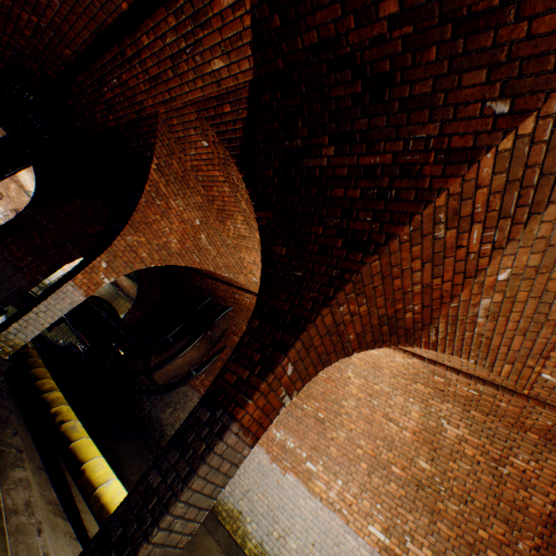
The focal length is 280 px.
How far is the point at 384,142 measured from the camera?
2.28 metres

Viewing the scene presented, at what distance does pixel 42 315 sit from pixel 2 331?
0.59 metres

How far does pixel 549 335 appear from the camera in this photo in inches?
112

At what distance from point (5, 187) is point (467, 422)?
26.6 m

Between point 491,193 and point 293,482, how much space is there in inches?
263

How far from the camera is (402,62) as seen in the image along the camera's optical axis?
2006 millimetres

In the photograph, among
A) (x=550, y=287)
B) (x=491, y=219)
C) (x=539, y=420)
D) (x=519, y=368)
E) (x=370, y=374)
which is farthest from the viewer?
(x=370, y=374)

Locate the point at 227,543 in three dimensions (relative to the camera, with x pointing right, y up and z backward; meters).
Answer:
(-1.04, -5.43, -5.69)

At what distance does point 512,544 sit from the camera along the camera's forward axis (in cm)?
436

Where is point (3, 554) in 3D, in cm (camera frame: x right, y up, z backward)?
(-227, -229, -230)

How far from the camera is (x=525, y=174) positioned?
1917mm

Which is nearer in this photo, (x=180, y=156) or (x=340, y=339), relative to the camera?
(x=340, y=339)

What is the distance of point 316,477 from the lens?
6035 mm

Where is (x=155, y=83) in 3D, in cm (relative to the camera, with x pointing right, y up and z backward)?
(-162, 255, -365)

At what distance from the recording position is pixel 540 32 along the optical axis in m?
1.55

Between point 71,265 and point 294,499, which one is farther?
point 71,265

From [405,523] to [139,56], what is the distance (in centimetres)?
844

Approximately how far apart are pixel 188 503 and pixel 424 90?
349cm

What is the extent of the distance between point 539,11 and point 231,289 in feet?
22.5

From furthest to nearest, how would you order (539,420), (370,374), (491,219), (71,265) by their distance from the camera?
1. (71,265)
2. (370,374)
3. (539,420)
4. (491,219)

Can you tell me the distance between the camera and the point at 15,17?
13.6 ft

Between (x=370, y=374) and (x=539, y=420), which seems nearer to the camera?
(x=539, y=420)

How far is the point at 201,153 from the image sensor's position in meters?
4.30
